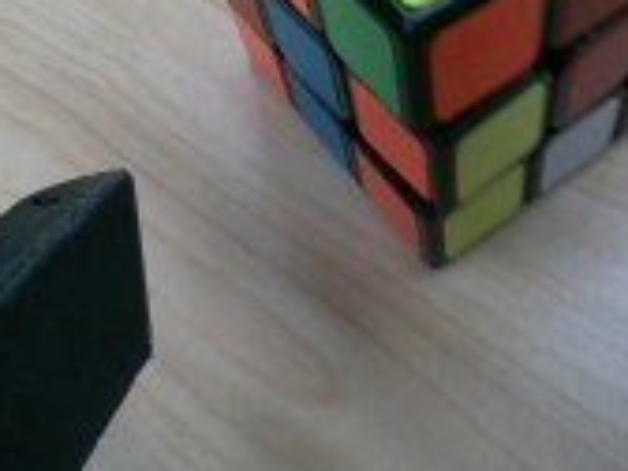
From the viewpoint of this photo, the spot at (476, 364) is 4.6 inches away.
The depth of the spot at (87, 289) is 3.4 inches.
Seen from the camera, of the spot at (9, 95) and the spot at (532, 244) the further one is the spot at (9, 95).
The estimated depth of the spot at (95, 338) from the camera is 3.4 inches.
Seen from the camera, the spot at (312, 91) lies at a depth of 4.8 inches.
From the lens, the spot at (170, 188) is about 5.5 inches away.
